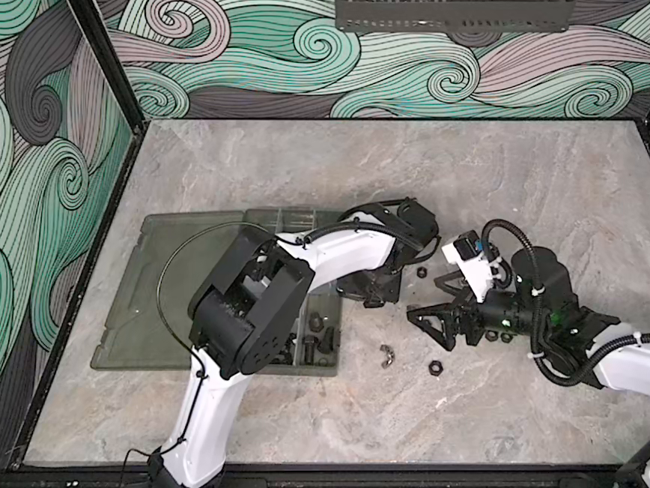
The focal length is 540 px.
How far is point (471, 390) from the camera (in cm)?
85.6
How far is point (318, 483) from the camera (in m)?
0.779
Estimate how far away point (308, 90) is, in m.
1.211
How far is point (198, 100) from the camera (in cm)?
123.9
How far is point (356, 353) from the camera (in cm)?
89.7
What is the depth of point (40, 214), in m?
0.927
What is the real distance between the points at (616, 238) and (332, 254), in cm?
67.3
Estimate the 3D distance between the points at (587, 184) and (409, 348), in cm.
52.0
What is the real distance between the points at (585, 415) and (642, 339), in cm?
32.6
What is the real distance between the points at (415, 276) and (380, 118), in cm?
41.0
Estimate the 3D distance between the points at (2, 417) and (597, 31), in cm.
124.5
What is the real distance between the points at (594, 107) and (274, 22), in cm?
74.9
